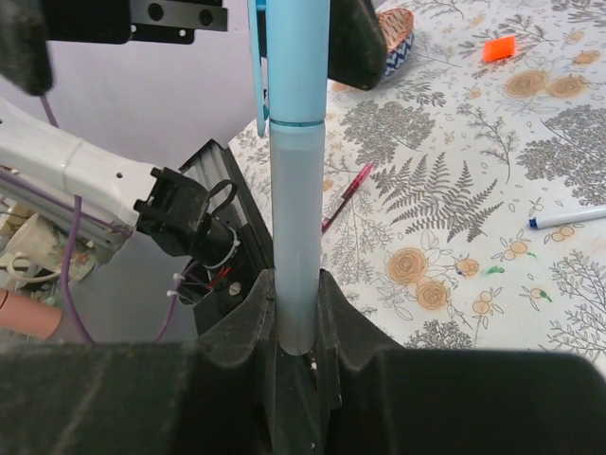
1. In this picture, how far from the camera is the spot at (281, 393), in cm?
Its depth is about 37.1cm.
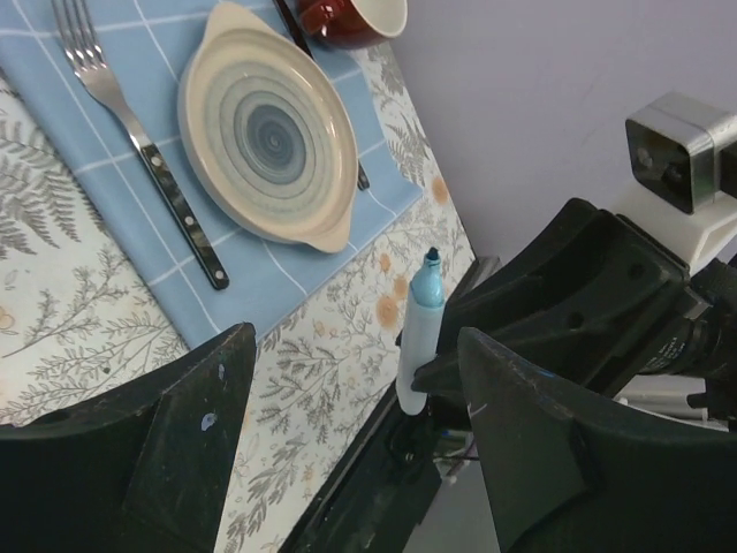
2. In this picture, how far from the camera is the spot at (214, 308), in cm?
Its depth is about 34.3cm.
